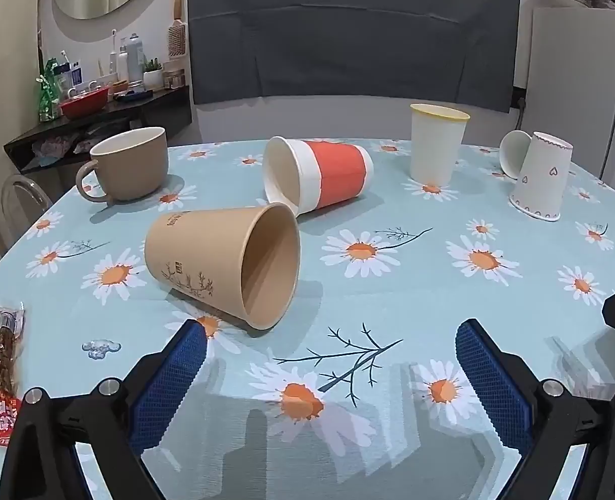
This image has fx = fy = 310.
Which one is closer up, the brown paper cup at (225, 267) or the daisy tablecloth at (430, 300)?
the brown paper cup
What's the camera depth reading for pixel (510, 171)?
39.0 cm
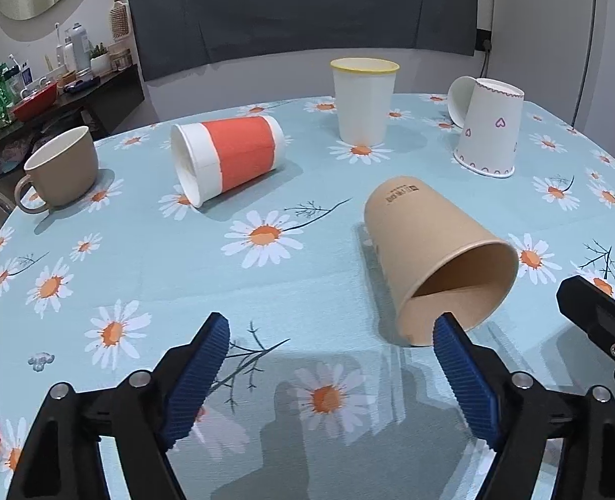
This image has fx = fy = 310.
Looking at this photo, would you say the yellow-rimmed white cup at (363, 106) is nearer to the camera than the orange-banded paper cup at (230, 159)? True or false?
false
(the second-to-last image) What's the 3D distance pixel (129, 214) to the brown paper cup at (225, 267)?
22.1 cm
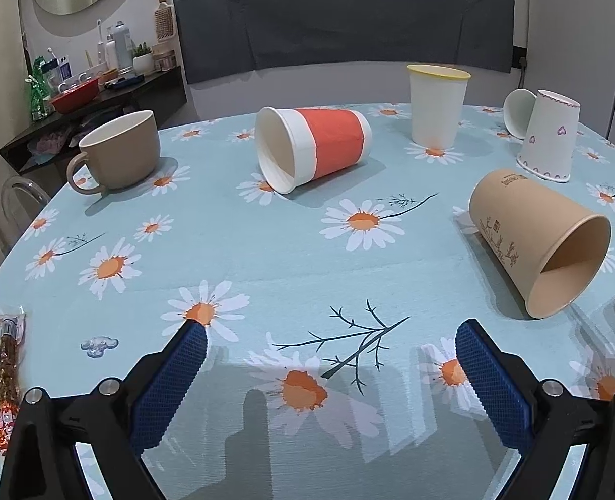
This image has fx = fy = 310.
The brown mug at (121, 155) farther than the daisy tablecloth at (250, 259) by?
7.0 cm
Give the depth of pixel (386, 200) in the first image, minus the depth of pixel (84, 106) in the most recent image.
-32.8 cm
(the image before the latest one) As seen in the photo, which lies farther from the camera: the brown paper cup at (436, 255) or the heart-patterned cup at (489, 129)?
the heart-patterned cup
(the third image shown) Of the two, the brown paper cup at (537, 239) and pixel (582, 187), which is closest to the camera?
the brown paper cup at (537, 239)
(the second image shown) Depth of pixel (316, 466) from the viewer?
11.8 cm
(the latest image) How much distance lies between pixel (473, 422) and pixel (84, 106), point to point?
101.4 cm
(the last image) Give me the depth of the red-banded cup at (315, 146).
23.4 cm
